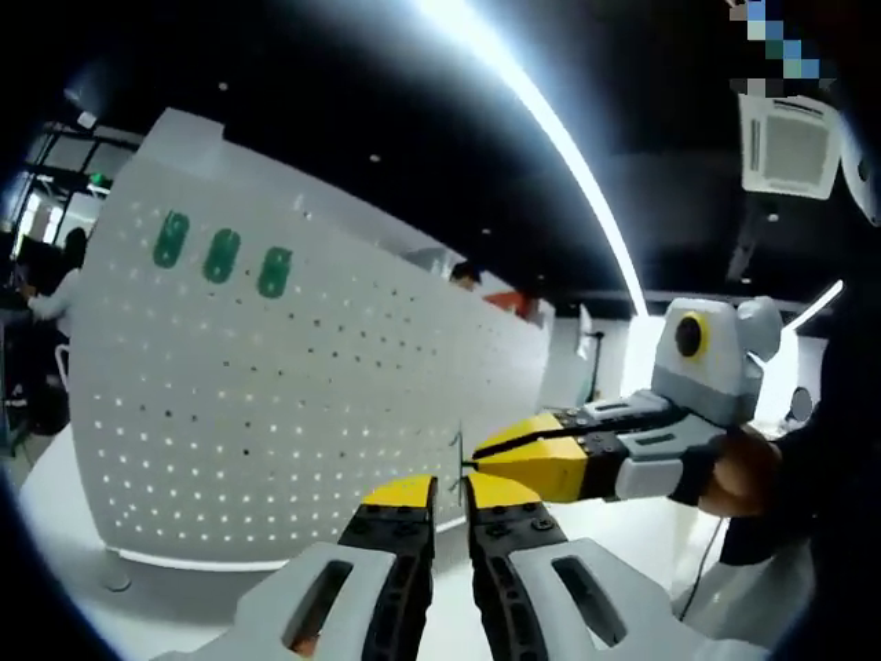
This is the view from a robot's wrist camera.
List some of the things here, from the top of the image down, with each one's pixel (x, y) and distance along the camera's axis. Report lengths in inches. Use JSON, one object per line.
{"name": "green plastic strip", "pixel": [218, 266], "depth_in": 7.0}
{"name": "green plastic strip", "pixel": [276, 269], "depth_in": 8.5}

